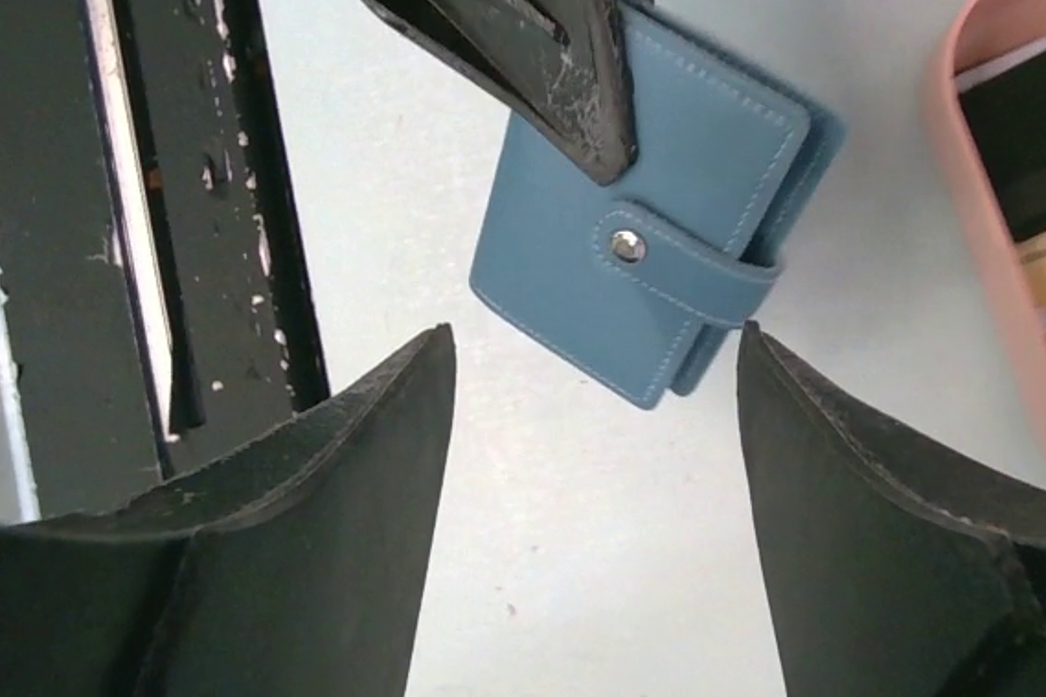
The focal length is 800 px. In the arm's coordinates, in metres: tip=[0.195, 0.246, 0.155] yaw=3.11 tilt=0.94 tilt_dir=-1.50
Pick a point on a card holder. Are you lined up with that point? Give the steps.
Card holder: at (625, 269)
Where the gripper would land if lowered straight down: (630, 327)
Offset right in the picture ≈ -0.001 m
Offset up in the picture ≈ 0.016 m
Picture right, in the arm's axes = (cos(yaw), sin(yaw)) = (cos(3.11), sin(3.11)) = (-1.000, 0.032)
Picture up, in the arm's axes = (-sin(yaw), cos(yaw)) = (-0.032, -1.000)
Move = offset right * picture right + offset up * picture up = -0.001 * (-1.000, 0.032) + 0.016 * (-0.032, -1.000) = (0.000, -0.016) m
Goal = tip + move = (0.195, 0.246) + (0.000, -0.016) = (0.195, 0.230) m
Distance to move = sqrt(0.000^2 + (-0.016)^2) = 0.016 m
Lined up (within 0.02 m)? 0.016 < 0.02, so yes
